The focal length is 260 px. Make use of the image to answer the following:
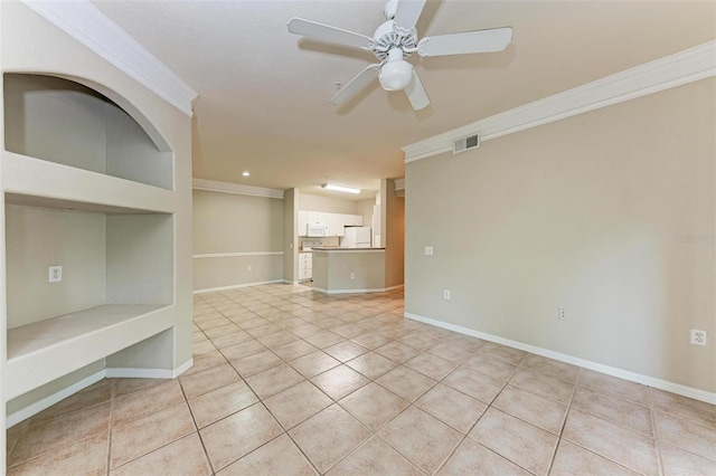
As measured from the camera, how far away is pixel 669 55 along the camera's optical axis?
1.94 m

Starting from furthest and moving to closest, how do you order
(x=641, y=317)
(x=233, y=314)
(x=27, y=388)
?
(x=233, y=314) > (x=641, y=317) > (x=27, y=388)

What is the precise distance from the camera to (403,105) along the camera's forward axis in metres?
2.65

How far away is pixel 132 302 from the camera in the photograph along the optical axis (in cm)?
226

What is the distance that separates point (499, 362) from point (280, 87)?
11.0 feet

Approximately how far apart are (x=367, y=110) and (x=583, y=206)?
2.32 meters

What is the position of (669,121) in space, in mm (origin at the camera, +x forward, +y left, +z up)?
(2055, -2493, 936)

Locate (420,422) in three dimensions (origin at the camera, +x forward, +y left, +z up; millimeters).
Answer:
(1707, -413, -1231)

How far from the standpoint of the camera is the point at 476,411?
71.6 inches

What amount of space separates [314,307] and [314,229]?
3340 mm

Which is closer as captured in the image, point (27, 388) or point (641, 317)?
point (27, 388)

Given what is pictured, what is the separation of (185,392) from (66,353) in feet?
2.84

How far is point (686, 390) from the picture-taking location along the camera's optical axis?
78.1 inches

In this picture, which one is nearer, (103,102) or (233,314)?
(103,102)

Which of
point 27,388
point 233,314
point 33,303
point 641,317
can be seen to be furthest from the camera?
point 233,314

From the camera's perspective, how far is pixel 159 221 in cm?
224

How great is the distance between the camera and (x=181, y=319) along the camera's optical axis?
2314 mm

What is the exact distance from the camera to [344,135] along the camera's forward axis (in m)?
3.42

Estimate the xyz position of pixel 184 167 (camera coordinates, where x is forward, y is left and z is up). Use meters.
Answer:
(2.36, 1.60, 0.65)

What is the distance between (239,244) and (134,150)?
456 centimetres

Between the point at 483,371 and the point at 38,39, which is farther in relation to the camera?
the point at 483,371

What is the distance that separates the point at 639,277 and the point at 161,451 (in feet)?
12.1

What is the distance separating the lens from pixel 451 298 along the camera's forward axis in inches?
135
